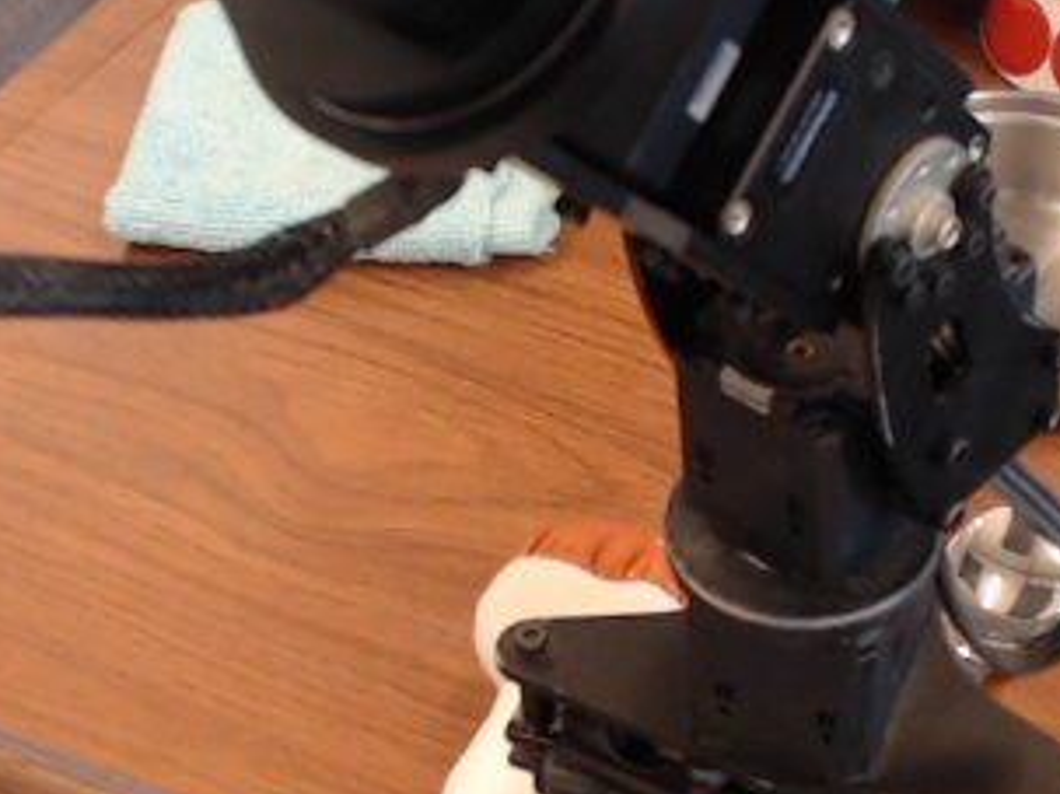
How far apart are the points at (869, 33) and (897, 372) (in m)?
0.048
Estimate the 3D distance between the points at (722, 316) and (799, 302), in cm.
4.5
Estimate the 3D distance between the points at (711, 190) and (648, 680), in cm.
13.3
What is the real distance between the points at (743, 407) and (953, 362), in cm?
3.0
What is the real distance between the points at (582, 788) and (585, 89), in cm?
18.2
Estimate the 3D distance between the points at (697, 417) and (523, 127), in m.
0.105
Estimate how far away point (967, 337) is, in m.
0.270
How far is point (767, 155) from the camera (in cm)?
22.3
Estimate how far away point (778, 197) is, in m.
0.226
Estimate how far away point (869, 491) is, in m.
0.285
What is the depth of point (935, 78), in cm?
23.9
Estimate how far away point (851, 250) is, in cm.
24.1
